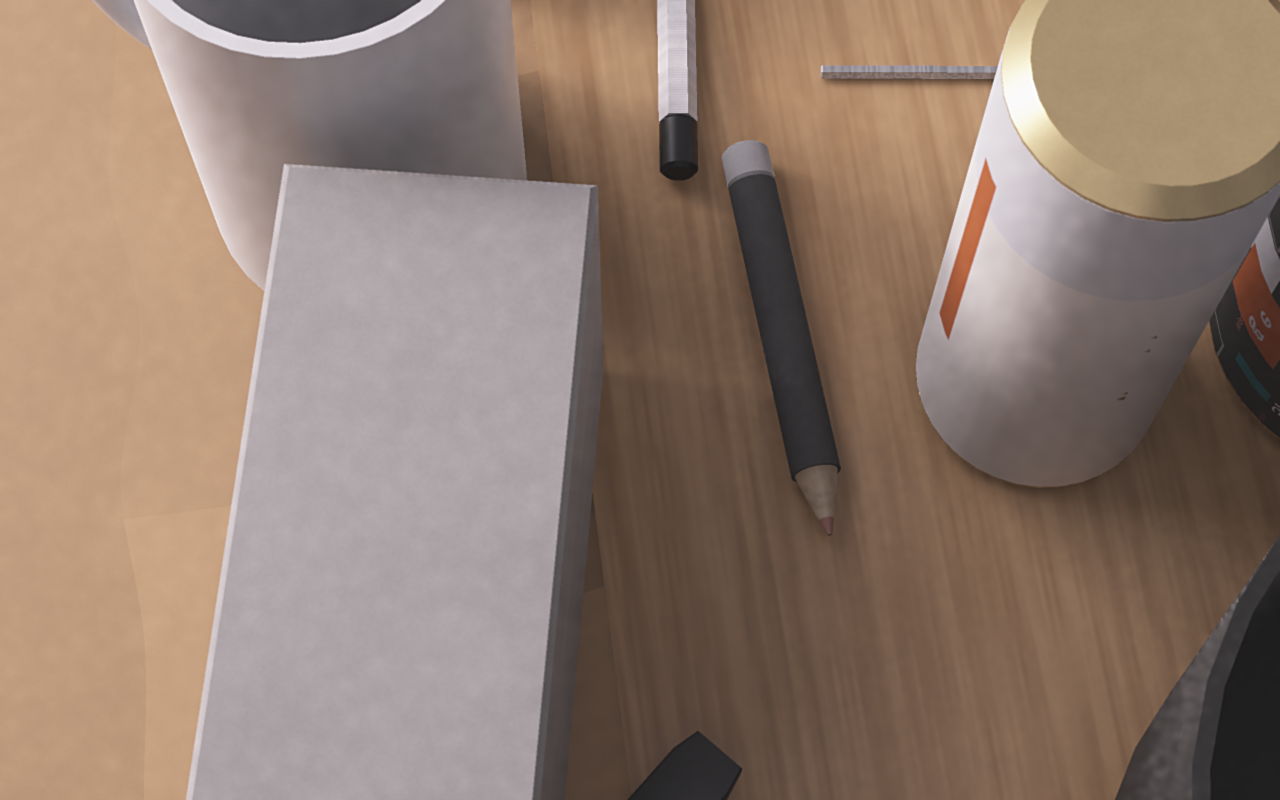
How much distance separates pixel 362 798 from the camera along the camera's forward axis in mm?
375

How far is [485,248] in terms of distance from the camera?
41.4cm

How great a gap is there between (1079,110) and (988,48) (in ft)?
0.538

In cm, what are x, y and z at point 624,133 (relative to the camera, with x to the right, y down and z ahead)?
(-0.4, -6.2, 52.3)

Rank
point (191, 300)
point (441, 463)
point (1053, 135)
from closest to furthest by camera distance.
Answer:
point (1053, 135)
point (441, 463)
point (191, 300)

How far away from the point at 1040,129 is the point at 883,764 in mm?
153

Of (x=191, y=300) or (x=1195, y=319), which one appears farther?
(x=191, y=300)

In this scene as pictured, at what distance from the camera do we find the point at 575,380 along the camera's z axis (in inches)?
15.92

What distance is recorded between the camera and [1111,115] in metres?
0.372

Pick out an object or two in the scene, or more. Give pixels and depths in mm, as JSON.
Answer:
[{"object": "can", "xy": [1098, 227], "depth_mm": 377}]

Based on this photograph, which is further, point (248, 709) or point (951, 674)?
point (951, 674)

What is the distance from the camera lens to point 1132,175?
368mm

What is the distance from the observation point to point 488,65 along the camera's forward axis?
0.442 metres

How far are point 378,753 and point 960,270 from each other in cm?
14.5

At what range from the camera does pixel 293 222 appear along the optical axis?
0.416m

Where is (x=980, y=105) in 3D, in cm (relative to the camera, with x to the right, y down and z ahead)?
(7.9, -6.9, 52.7)

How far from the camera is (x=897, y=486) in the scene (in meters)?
0.490

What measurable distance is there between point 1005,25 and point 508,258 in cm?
17.6
